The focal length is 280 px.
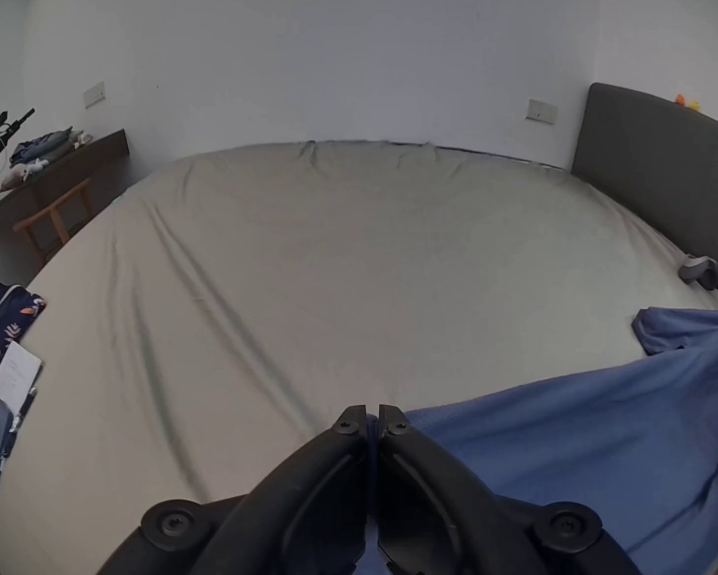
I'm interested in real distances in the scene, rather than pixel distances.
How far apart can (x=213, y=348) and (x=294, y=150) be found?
88.1 cm

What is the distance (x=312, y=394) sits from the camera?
0.253 metres

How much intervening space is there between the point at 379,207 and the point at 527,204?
41.0cm

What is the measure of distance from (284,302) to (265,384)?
0.119 metres

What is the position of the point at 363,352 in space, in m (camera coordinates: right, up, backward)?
(0.004, -0.070, -0.292)

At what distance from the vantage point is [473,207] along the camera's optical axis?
23.04 inches

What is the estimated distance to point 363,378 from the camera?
0.268 m

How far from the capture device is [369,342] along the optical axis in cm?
30.3

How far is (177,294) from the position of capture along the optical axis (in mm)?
356

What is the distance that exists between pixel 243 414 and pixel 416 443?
213 millimetres

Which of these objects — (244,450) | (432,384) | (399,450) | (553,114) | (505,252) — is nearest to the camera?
(399,450)

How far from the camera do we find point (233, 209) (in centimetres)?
56.7

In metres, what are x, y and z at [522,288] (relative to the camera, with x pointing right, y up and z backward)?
(0.245, -0.002, -0.373)

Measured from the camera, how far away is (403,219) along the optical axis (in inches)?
20.75

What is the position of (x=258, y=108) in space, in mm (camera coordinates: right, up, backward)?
(-413, 721, -941)

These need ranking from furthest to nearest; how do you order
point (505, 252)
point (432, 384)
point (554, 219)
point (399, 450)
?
point (554, 219), point (505, 252), point (432, 384), point (399, 450)

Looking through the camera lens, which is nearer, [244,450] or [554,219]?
[244,450]

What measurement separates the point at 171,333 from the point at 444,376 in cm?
32.7

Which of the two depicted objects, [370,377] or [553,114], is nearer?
[370,377]

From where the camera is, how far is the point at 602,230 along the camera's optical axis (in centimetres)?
54.8

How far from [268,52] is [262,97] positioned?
0.190 m

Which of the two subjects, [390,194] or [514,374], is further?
[390,194]

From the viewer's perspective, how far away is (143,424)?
0.685ft
